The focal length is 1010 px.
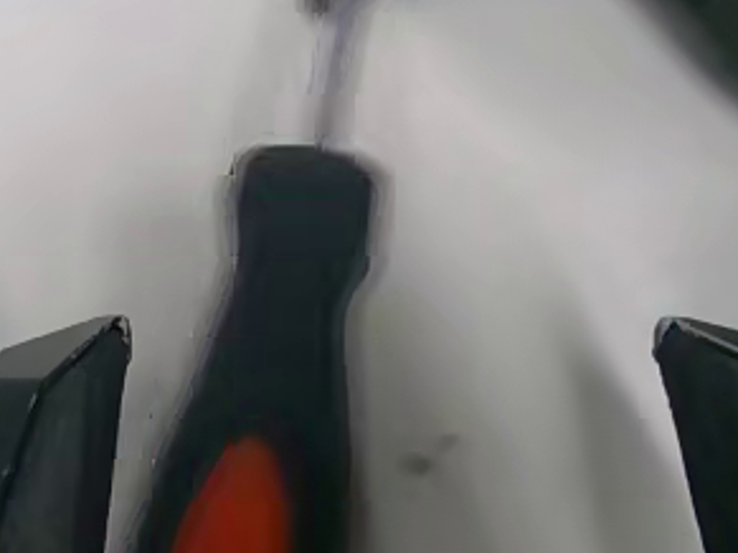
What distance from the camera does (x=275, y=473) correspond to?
4.14 inches

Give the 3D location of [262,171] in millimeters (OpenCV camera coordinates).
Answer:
(-14, -14, 132)

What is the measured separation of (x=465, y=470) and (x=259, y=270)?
1.35 inches

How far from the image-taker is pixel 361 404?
122 millimetres

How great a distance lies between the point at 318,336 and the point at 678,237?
52 mm

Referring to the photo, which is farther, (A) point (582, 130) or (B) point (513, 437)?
(A) point (582, 130)

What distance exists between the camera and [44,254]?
0.133 meters

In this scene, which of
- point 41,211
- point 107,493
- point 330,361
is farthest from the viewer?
point 41,211

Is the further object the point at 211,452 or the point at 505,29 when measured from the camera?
the point at 505,29

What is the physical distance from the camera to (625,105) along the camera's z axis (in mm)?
147

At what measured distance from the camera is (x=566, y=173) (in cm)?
14.0

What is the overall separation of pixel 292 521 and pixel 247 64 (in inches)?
2.99

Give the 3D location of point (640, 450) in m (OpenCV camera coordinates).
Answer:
(0.032, 0.021, 0.120)

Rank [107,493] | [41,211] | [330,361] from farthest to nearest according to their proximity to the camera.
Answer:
[41,211]
[330,361]
[107,493]

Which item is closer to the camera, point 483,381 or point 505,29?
point 483,381

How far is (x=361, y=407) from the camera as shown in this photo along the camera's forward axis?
0.121m

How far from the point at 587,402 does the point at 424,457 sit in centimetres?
2.1

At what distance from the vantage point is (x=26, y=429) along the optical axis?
0.071 m

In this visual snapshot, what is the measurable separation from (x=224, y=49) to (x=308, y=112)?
0.061ft

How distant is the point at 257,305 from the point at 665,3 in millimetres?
86

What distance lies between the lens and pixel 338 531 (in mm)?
107

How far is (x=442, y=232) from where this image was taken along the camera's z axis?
135 mm

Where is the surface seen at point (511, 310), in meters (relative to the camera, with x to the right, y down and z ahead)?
(0.018, 0.004, 0.129)
